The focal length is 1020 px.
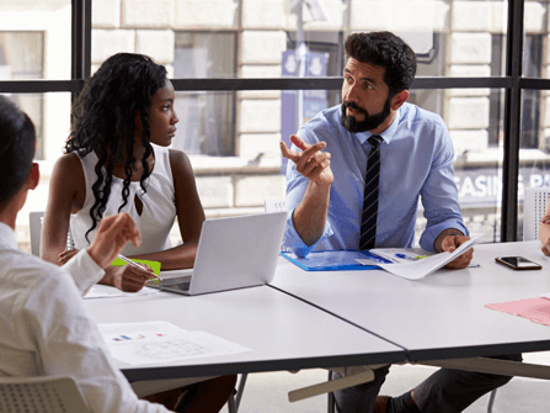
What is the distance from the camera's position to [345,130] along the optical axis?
129 inches

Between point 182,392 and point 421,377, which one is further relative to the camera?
point 421,377

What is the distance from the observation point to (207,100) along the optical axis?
558 centimetres

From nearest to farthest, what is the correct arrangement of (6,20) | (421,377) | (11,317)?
1. (11,317)
2. (421,377)
3. (6,20)

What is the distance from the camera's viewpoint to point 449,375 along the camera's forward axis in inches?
117

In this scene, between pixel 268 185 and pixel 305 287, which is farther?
pixel 268 185

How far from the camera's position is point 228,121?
5642mm

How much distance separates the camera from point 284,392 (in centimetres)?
395

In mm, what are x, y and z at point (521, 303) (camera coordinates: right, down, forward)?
(585, 231, 2418)

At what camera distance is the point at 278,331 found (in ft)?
7.03

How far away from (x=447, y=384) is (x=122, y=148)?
1149mm

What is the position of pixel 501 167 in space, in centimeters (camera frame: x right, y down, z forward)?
(121, -21, 542)

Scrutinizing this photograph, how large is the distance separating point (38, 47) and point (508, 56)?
2.35 meters

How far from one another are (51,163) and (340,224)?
300 cm

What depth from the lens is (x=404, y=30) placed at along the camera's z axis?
576 cm

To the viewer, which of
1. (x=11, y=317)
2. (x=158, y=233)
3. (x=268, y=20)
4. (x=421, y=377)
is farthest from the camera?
(x=268, y=20)

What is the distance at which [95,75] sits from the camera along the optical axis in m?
2.86

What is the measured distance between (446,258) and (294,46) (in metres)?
3.05

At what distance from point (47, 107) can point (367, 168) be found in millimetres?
2417

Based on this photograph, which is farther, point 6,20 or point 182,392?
point 6,20

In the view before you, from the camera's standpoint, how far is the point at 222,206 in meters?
6.61

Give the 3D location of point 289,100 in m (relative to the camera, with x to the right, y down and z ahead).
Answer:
(0.08, -0.57, 5.56)

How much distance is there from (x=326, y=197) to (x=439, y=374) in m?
0.62
